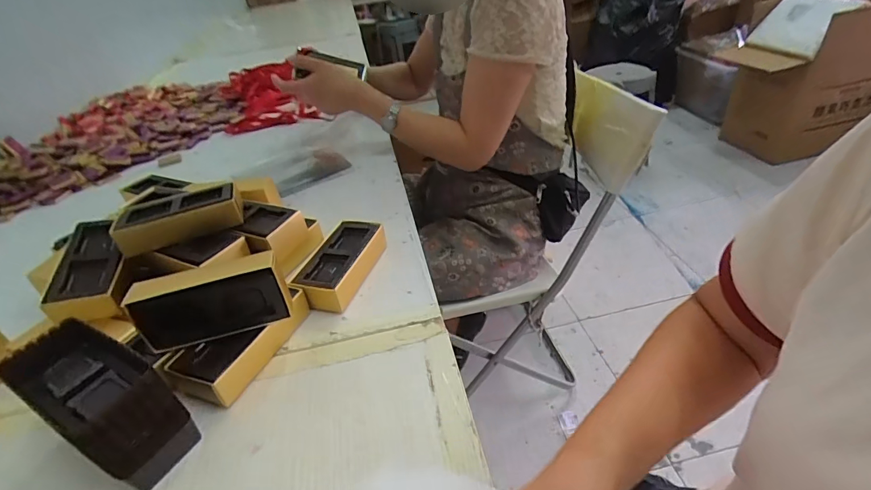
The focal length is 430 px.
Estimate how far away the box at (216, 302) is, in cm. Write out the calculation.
Edge pixels: (131, 320), (285, 281)
Physical span ≈ 13.6 cm
Span in pixels = √((285 − 131)² + (320 − 281)²) = 159 px
Distance = focal length × physical span / span in pixels = 430 × 13.6 / 159 = 36.8 cm
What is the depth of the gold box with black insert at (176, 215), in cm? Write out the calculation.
Edge pixels: (111, 237), (241, 199)
Physical span ≈ 14.2 cm
Span in pixels = √((241 − 111)² + (237 − 199)²) = 135 px
Distance = focal length × physical span / span in pixels = 430 × 14.2 / 135 = 45.2 cm
